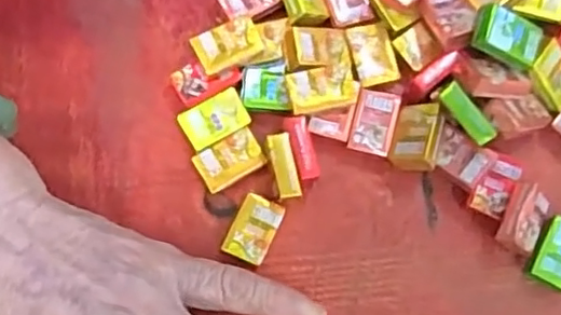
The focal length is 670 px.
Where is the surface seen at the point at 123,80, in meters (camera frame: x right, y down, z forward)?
(-0.064, -0.031, 0.272)

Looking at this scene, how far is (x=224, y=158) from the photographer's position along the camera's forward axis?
25.9 centimetres

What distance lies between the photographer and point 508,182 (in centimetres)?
26.5

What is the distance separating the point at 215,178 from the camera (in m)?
0.258

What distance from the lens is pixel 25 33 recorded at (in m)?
0.274

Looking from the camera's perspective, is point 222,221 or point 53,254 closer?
point 53,254

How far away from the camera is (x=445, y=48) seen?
27.0 cm

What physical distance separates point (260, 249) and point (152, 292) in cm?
4.8

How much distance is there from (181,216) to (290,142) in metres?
0.051

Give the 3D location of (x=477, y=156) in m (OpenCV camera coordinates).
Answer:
(0.074, 0.000, 0.260)

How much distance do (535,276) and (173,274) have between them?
13.7cm

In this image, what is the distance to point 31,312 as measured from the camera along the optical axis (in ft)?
0.670

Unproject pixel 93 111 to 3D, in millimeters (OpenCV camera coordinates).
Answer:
(-75, -18, 267)

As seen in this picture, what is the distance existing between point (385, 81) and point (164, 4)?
0.097 meters

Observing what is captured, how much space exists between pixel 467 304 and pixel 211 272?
0.332 ft

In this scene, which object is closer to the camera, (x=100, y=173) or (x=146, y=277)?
(x=146, y=277)

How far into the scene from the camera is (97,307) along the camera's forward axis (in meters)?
0.210

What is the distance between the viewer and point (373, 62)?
272mm

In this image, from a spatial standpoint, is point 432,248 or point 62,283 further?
point 432,248

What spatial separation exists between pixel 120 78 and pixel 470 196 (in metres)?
0.146

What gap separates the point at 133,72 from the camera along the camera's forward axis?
273 mm
